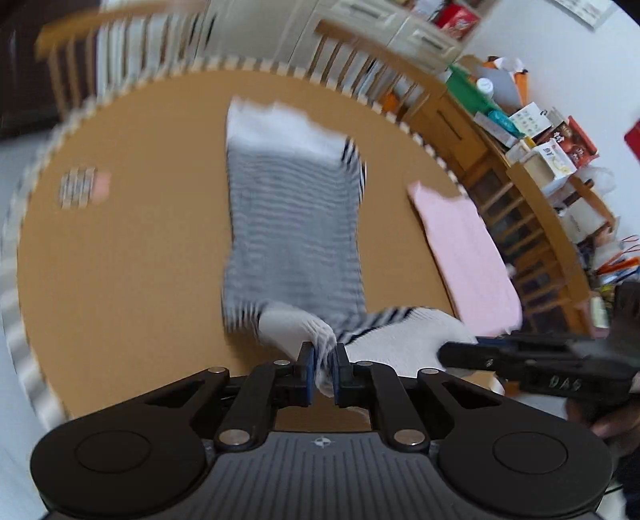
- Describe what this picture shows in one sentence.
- A black robotic gripper holds part of a grey and white striped garment over a round brown table, with a second gripper at the right and wooden chairs and a cluttered surface behind.
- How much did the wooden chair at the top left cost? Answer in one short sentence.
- The photo can't tell us what the chair cost.
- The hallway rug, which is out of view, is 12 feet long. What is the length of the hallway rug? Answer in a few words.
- 12 feet
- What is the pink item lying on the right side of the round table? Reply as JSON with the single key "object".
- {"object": "folded pink cloth"}
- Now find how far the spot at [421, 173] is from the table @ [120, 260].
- 589mm
